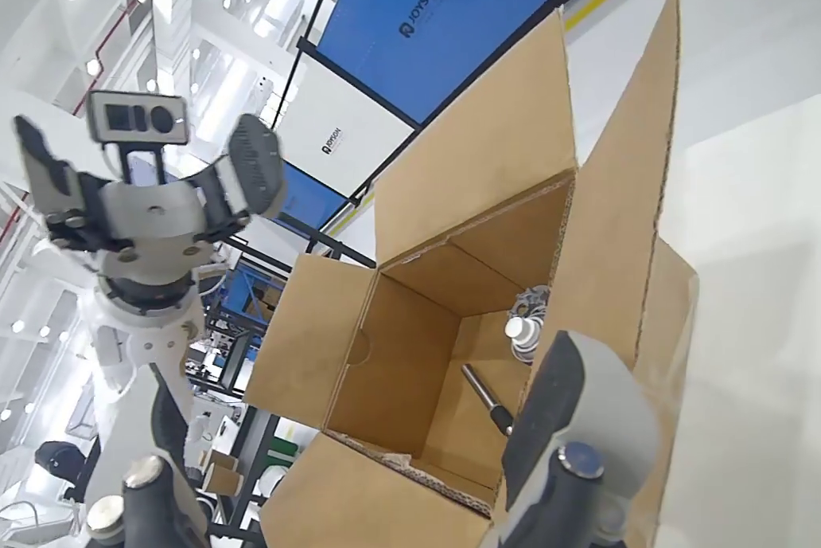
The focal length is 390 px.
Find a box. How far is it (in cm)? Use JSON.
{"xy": [486, 210], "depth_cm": 33.4}
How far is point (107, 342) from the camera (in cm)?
33.6
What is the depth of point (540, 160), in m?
0.28
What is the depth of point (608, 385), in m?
0.08
